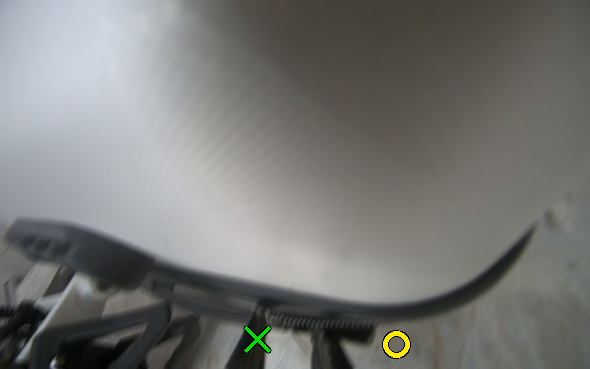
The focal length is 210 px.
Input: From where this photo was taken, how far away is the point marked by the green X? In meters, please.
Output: I'd say 0.069 m.
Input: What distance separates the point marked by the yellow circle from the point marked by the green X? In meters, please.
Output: Roughly 0.131 m.
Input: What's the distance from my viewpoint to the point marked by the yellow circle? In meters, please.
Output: Looks like 0.148 m.
